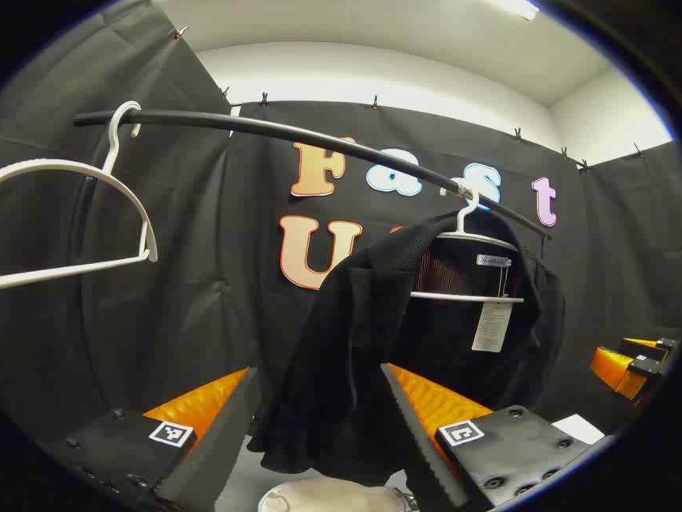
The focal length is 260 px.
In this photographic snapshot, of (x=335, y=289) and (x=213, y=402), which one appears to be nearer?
(x=213, y=402)

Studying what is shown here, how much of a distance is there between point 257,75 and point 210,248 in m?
1.170

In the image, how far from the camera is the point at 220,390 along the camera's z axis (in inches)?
4.07

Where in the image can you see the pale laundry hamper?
(332, 510)

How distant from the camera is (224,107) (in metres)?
0.946

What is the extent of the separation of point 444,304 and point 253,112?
130.7cm

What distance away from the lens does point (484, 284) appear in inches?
12.21

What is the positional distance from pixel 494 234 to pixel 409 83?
1.447 metres

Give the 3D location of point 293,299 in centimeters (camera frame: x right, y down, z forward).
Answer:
(-18.2, 19.4, 95.3)

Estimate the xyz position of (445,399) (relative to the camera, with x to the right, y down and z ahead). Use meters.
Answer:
(0.053, 0.078, 0.098)

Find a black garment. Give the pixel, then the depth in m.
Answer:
(360, 347), 0.303 m

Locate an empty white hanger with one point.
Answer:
(43, 220)

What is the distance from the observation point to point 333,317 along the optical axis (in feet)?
1.072

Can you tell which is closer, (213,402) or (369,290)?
(213,402)

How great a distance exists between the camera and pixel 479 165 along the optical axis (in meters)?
0.959

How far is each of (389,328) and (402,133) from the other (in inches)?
41.48

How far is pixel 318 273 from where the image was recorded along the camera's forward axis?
93.1 cm

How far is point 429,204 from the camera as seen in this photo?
926 millimetres

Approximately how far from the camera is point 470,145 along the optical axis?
0.992m

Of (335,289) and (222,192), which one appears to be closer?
(335,289)

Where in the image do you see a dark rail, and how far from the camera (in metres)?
(320,137), 0.250 metres
